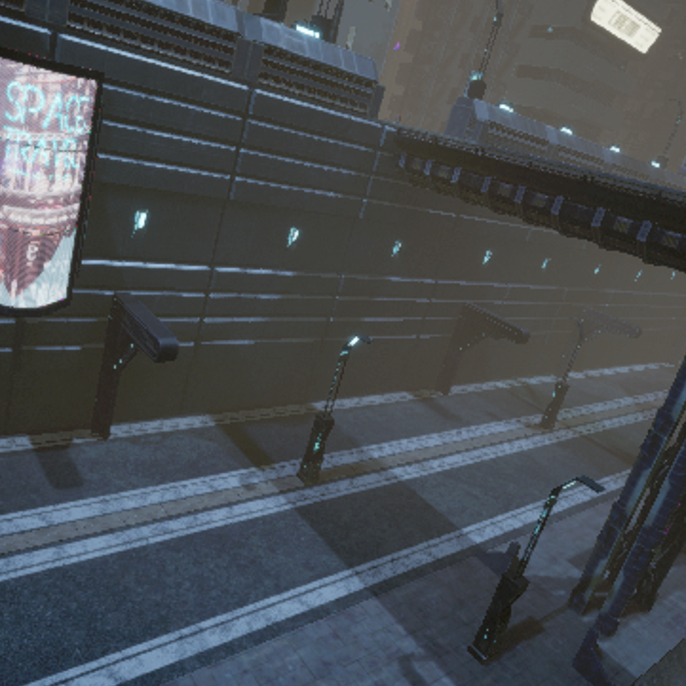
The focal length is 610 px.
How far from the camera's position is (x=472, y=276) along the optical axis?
30.6m

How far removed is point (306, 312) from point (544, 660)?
45.1ft

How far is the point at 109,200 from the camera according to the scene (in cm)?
1736

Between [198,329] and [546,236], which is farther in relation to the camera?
[546,236]

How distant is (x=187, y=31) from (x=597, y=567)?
19388 millimetres

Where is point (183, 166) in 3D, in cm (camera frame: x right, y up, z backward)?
(-503, 556, -1837)

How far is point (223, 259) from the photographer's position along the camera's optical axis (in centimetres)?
2083

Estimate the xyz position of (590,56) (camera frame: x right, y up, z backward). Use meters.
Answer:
(19.27, 22.72, -47.97)

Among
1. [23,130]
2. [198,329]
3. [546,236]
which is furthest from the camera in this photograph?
[546,236]

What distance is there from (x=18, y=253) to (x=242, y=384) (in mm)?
9996

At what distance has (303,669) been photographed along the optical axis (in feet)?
46.4

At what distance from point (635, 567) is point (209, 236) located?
15.9m

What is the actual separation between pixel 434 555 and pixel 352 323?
1030 centimetres

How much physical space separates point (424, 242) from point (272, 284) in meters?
8.20

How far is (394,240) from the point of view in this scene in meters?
25.9

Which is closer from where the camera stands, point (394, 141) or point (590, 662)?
point (590, 662)

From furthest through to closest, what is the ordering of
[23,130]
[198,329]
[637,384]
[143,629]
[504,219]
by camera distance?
[637,384] > [504,219] > [198,329] > [23,130] > [143,629]

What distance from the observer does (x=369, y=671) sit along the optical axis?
14672mm

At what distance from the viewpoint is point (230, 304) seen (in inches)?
851

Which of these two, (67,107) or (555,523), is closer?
(67,107)

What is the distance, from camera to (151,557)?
51.8ft

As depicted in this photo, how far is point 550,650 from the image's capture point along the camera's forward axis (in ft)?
56.2

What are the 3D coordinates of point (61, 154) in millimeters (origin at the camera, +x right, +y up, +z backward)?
(-7688, 5147, -15765)
